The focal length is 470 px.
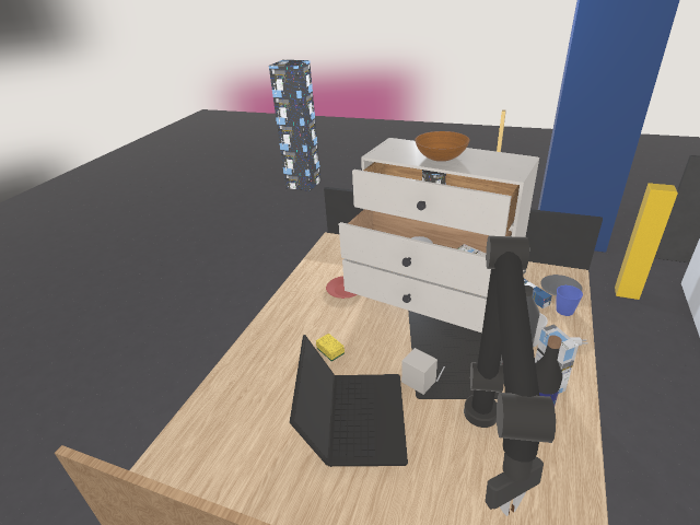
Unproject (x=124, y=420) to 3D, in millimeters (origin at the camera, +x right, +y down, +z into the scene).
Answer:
(-1076, 753, 2222)

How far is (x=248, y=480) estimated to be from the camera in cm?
118.5

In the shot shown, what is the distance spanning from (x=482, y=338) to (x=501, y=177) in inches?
18.26

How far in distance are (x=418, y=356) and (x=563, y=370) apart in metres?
0.404

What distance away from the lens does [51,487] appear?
6.406 ft

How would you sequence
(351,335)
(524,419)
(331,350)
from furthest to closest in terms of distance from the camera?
(351,335) → (331,350) → (524,419)

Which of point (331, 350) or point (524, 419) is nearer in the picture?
point (524, 419)

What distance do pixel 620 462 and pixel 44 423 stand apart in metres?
2.593

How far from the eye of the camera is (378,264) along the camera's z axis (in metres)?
1.441

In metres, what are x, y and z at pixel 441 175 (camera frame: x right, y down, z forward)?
(0.280, -0.267, 1.430)

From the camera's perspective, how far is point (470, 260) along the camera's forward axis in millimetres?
1266

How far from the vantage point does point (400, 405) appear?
4.404 feet

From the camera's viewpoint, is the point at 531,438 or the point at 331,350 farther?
the point at 331,350

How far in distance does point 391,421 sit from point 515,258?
60.7 centimetres

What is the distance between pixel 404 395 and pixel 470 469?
285 millimetres

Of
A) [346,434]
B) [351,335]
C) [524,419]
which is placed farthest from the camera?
[351,335]

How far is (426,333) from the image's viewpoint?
160.5 cm

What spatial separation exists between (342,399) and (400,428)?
0.191 m

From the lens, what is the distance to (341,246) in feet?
4.869

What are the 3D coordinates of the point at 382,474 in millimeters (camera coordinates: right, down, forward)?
(82, 536, 1180)

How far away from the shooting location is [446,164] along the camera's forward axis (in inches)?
55.35

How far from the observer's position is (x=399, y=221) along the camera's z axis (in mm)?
1574

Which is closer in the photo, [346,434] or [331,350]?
[346,434]
